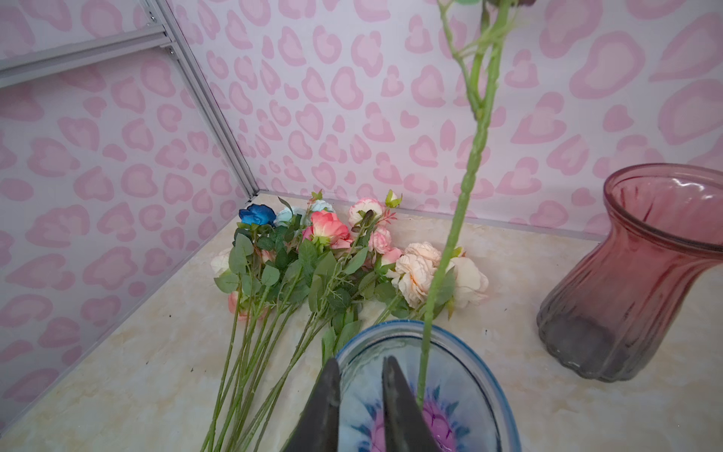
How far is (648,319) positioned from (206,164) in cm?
86.4

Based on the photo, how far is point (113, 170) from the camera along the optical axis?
530mm

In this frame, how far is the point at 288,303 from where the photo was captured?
1.390ft

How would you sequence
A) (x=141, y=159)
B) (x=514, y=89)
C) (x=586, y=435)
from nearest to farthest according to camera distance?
(x=586, y=435), (x=514, y=89), (x=141, y=159)

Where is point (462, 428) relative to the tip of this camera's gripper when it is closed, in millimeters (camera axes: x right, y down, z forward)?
(58, 53, 44)

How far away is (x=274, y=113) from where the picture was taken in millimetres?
607

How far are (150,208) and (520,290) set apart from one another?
78.7cm

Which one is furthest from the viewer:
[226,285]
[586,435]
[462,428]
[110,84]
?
[110,84]

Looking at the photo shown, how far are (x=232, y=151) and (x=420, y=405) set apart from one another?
0.764 meters

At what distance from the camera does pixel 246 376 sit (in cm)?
35.1

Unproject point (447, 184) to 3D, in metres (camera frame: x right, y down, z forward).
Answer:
(0.185, -0.083, 0.527)

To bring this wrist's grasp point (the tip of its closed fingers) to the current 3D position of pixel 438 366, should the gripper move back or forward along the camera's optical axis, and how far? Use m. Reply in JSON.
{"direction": "forward", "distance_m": 0.058}

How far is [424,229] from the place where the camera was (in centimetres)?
52.8

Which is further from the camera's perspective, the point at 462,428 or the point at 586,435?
the point at 586,435

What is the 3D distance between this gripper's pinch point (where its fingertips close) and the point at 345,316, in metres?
0.312

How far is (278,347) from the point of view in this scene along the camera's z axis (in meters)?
0.407

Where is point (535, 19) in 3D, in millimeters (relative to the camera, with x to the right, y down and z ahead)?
(231, -255, 332)

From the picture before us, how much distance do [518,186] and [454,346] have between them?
42.4 centimetres

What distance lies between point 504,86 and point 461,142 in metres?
0.103

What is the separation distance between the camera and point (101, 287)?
0.540 meters

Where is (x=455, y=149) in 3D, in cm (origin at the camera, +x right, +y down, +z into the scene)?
(18.1, -13.8, 47.8)

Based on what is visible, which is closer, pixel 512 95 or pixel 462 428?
pixel 462 428

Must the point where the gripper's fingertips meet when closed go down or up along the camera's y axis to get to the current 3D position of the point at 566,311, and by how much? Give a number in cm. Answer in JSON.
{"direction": "down", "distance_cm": 3.9}

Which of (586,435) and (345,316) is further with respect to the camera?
(345,316)

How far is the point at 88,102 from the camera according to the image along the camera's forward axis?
484 millimetres

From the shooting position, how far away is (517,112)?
0.400m

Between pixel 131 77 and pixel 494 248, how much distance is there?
0.803 m
